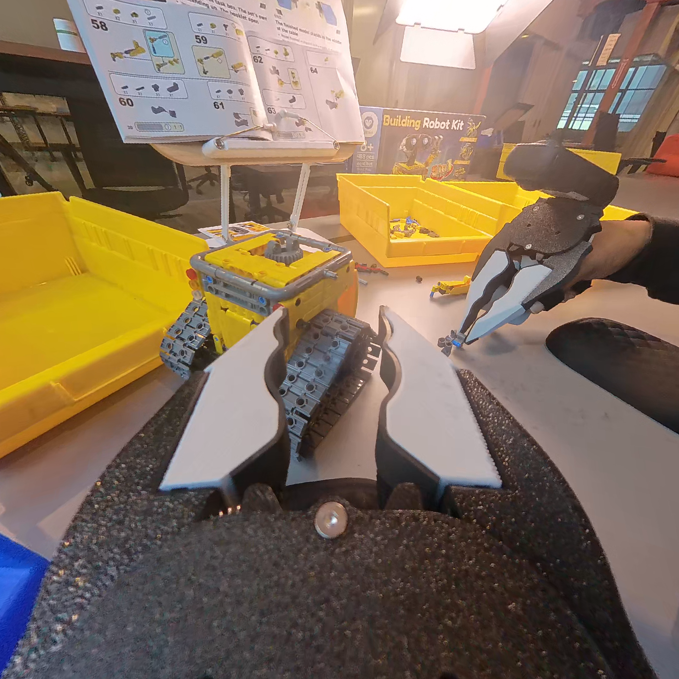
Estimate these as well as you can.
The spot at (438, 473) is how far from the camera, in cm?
6.4
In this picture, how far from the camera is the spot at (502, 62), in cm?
63.9
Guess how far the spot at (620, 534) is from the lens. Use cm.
18.0
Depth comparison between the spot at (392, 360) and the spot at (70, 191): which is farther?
spot at (70, 191)
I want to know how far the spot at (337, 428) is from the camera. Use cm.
23.0
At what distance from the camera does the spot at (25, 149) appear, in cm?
308.0
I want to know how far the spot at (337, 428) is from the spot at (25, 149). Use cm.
491.8
